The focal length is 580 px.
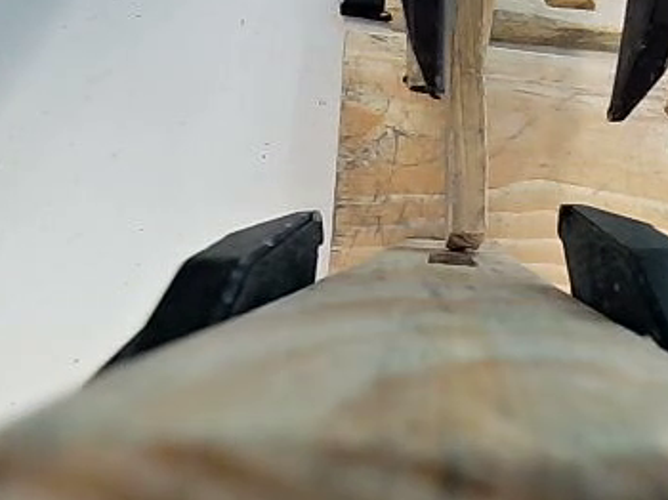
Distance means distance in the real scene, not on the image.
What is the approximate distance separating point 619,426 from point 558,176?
0.201 metres

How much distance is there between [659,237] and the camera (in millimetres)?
79

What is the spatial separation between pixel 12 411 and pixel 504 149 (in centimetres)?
21.9

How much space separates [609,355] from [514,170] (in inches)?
7.40

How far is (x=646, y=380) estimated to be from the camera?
60 mm

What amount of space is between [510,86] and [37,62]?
22.1 centimetres

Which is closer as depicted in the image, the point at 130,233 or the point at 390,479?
the point at 390,479

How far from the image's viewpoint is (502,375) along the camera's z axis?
64 millimetres

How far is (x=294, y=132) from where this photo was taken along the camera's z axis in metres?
0.274

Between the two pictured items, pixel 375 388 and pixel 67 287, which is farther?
pixel 67 287

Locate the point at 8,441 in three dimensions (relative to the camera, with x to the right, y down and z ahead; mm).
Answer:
(-35, 21, 71)

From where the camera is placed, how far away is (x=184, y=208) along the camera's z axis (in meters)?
0.262

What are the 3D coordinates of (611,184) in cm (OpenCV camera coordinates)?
(12.1, -2.8, 23.6)

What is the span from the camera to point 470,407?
61mm

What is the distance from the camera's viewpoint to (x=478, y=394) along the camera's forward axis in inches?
2.46

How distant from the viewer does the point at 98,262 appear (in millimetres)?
255

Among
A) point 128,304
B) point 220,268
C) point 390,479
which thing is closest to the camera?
point 390,479

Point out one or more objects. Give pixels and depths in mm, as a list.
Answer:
- held leg (438, 495): 56 mm
